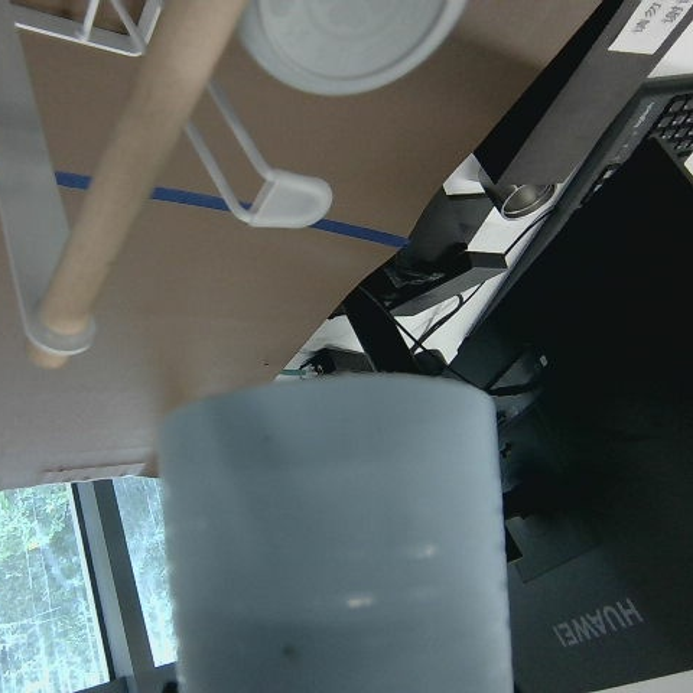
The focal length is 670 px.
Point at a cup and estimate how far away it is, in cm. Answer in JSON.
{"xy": [335, 530], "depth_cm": 10.3}
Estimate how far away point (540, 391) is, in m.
0.570
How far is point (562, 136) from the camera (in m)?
0.540
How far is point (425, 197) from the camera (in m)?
0.485
